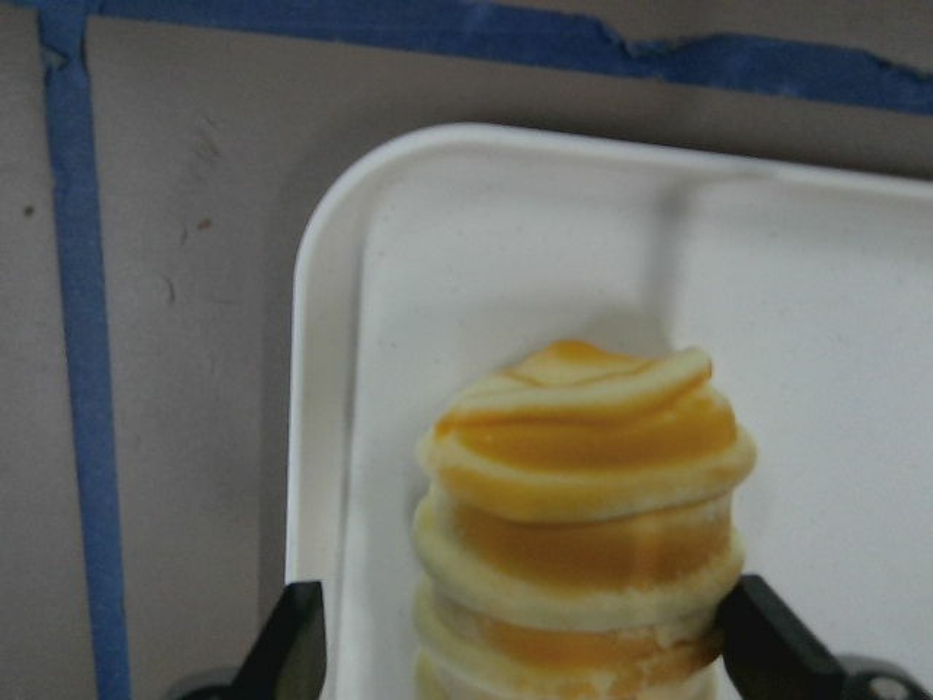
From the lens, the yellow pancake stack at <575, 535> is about 5 in away.
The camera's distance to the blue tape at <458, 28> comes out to 5 in.
